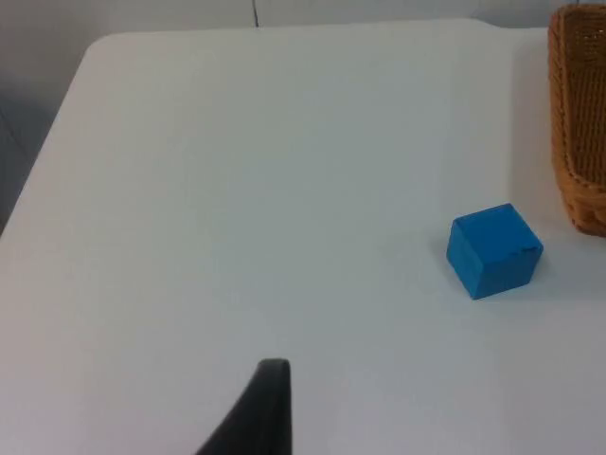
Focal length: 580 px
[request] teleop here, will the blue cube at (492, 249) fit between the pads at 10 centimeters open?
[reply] yes
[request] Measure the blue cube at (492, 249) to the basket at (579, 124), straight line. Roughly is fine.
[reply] 22 centimeters
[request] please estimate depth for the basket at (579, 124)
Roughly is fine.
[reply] 57 centimeters
